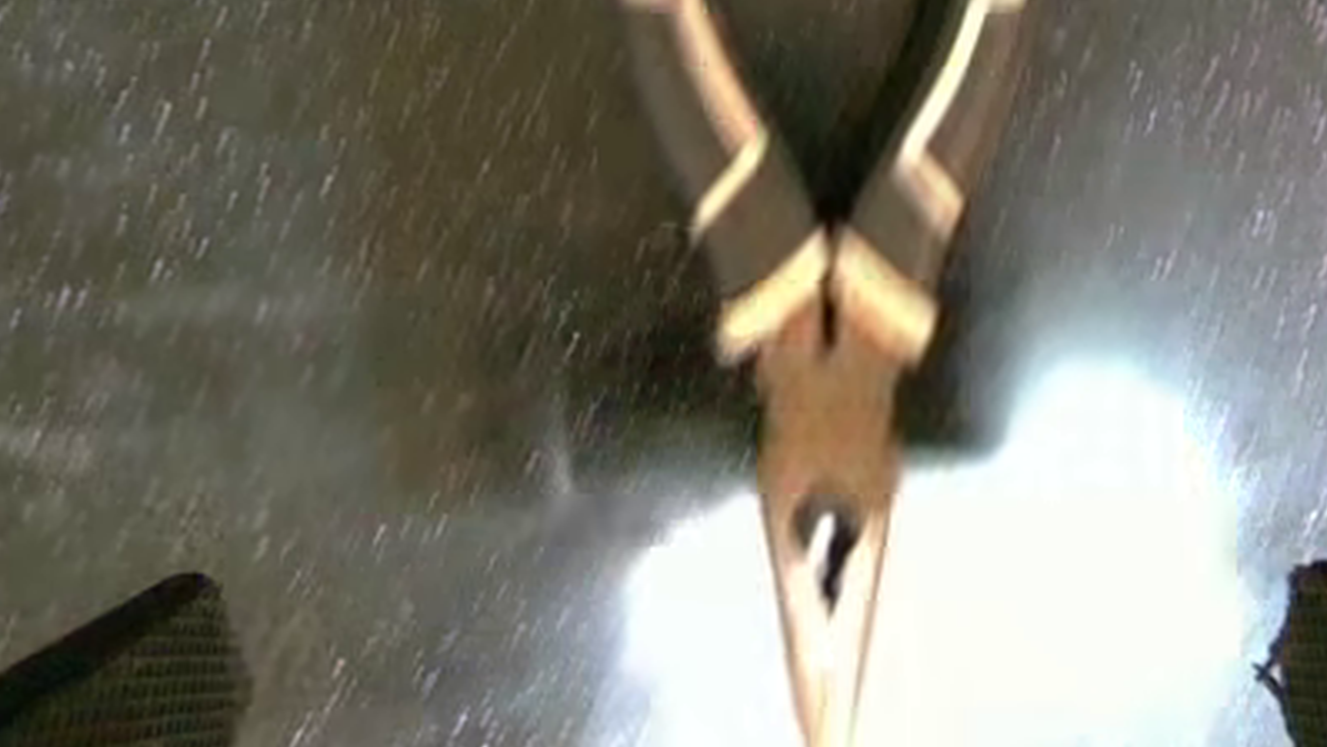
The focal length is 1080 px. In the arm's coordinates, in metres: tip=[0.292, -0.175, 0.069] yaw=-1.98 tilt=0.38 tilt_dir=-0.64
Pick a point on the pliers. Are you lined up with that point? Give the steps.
Pliers: pixel (828, 285)
Going straight down, the gripper lands at: (726, 454)
Offset right in the image ≈ 0.013 m
Offset up in the image ≈ 0.026 m
Image right, in the arm's axes = (cos(yaw), sin(yaw)) = (cos(-1.98), sin(-1.98)) = (-0.398, -0.917)
Image up, in the arm's axes = (-sin(yaw), cos(yaw)) = (0.917, -0.398)
Move = offset right * image right + offset up * image up = 0.013 * (-0.398, -0.917) + 0.026 * (0.917, -0.398) = (0.019, -0.022) m
Target = tip + move = (0.292, -0.175) + (0.019, -0.022) = (0.311, -0.197) m
Distance to move = sqrt(0.019^2 + (-0.022)^2) = 0.029 m
Lined up (within 0.02 m)? 0.029 >= 0.02, so no
